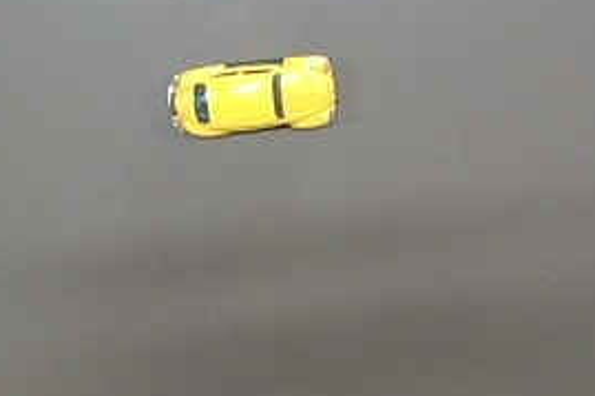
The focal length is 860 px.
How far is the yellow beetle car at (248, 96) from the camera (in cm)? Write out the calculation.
Actual span ≈ 11.1 cm
Edges: (168, 103), (336, 90)
Span in pixels = √((336 − 168)² + (103 − 90)²) = 169 px
Depth = focal length × actual span / span in pixels = 860 × 11.1 / 169 = 56.5 cm
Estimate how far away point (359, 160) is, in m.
0.59
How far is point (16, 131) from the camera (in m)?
0.58
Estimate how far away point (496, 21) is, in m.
0.57
